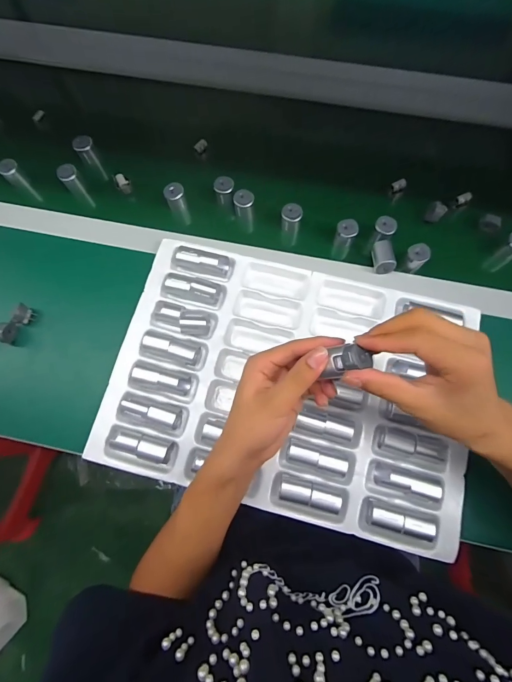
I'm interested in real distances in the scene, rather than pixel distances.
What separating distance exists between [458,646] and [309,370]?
0.251 meters

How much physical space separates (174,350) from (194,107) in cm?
50.0

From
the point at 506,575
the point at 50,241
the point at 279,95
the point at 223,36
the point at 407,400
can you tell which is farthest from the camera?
the point at 223,36

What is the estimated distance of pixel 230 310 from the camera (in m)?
0.470

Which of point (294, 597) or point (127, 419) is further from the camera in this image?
point (127, 419)

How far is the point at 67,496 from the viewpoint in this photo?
3.527 ft

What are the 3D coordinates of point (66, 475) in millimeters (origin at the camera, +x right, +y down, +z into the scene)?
(-595, 421, 1067)

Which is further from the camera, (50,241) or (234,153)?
(234,153)

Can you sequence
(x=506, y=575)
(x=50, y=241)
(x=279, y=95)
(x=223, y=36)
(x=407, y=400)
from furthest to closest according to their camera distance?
(x=223, y=36)
(x=279, y=95)
(x=50, y=241)
(x=506, y=575)
(x=407, y=400)

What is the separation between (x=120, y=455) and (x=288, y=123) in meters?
0.657

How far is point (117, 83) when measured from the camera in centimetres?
58.8

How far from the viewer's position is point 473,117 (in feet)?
1.927

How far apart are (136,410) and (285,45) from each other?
8.541 feet

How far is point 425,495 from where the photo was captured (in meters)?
0.397

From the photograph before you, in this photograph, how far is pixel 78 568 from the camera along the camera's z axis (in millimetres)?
1066

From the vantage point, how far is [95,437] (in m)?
0.427

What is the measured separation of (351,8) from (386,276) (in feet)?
7.110

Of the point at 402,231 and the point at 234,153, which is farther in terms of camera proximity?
the point at 234,153

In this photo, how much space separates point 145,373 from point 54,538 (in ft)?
3.222

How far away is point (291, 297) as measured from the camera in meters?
0.491

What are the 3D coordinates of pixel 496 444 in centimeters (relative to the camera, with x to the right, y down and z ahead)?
(20.3, 8.8, 28.8)

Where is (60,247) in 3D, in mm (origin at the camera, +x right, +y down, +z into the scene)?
(-328, -156, 571)

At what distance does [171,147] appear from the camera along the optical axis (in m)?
0.663
